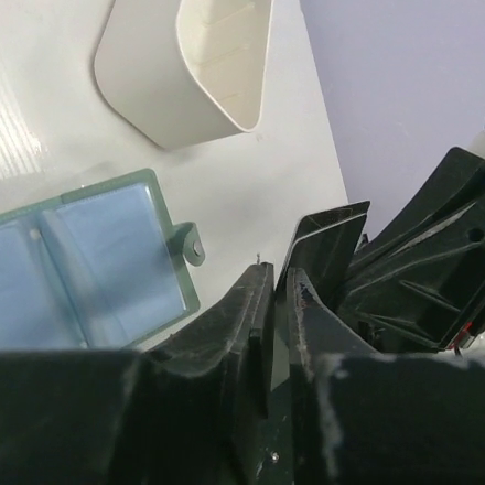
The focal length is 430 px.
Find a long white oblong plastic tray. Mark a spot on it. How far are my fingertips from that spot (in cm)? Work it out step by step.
Where the fingertips would meet: at (282, 271), depth ~ 15.0 cm
Long white oblong plastic tray: at (194, 6), depth ~ 41.7 cm
Forward = object depth - fingertip depth = 41.7 - 15.0 = 26.7 cm
Right of the fingertips ~ -9.4 cm
Down from the fingertips ~ -22.9 cm
Distance = sqrt(forward**2 + right**2 + down**2) = sqrt(26.7**2 + (-9.4)**2 + (-22.9)**2) = 36.4 cm
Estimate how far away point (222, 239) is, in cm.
40.5
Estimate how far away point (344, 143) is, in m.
0.786
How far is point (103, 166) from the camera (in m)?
0.290
